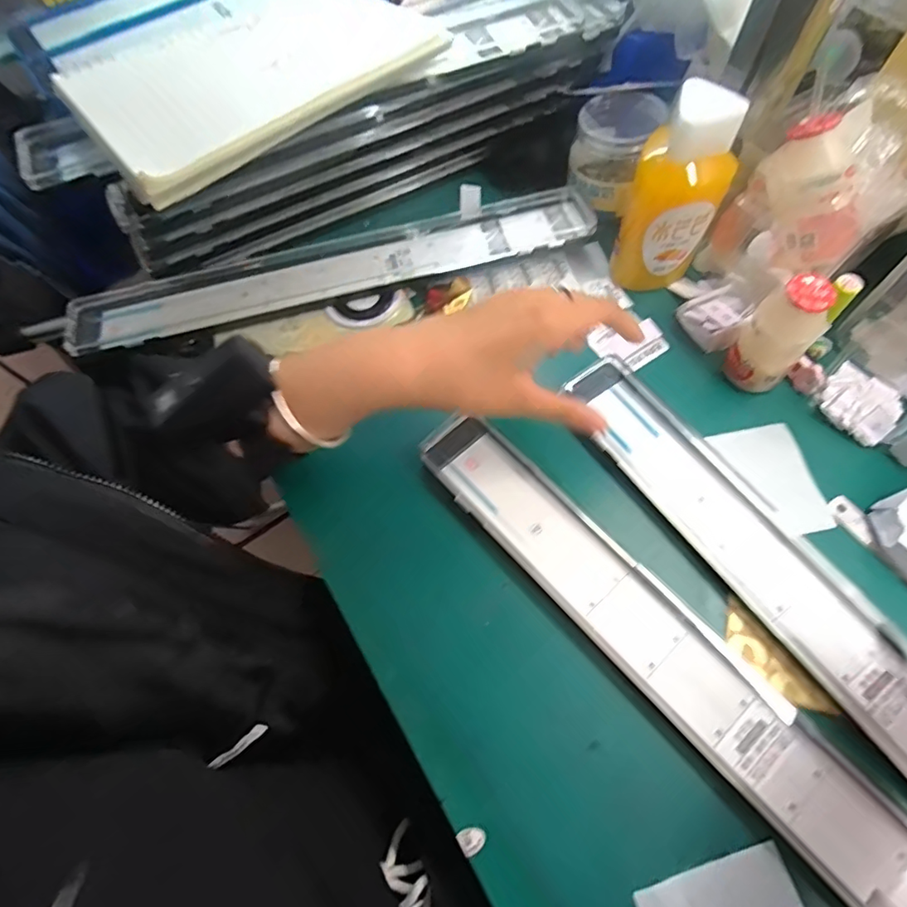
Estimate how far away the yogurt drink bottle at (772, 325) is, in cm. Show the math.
Edge pixels: (826, 277), (732, 385)
Real size ≈ 10.1 cm
Apparent size = √((826 − 732)² + (385 − 277)²) = 143 px
Focal length ≈ 520 px
Depth = focal length × real size ÷ apparent size = 520 × 10.1 ÷ 143 = 36.7 cm
